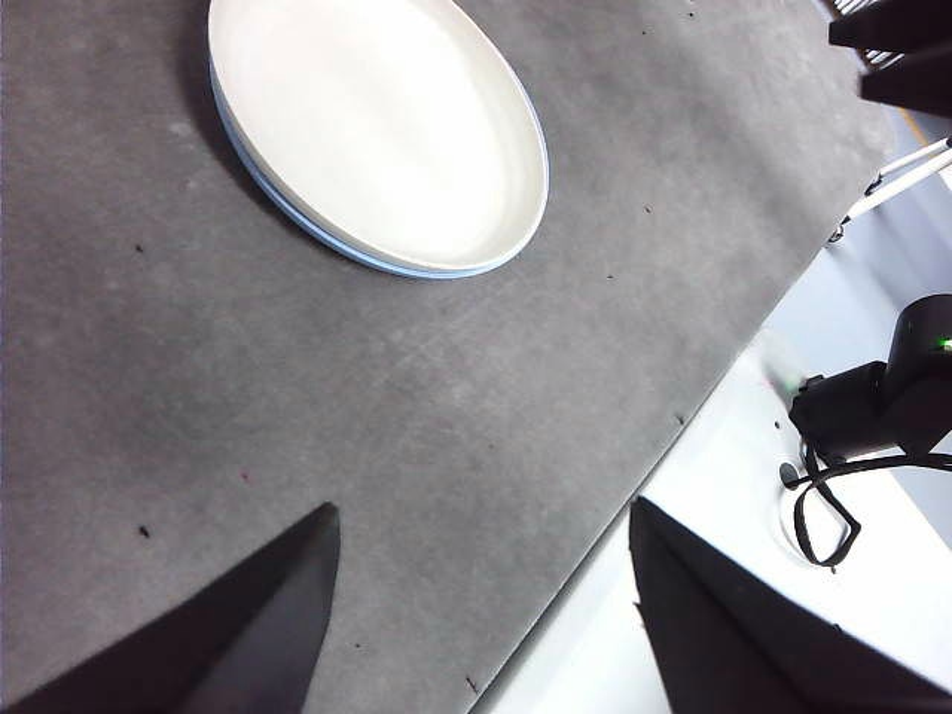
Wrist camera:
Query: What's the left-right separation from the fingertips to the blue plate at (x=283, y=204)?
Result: Left: 0.099 m
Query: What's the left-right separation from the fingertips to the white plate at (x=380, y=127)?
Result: Left: 0.063 m
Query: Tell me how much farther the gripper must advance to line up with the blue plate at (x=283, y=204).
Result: 0.226 m
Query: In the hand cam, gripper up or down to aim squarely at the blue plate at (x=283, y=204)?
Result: Up
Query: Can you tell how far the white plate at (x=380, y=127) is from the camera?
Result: 0.390 m
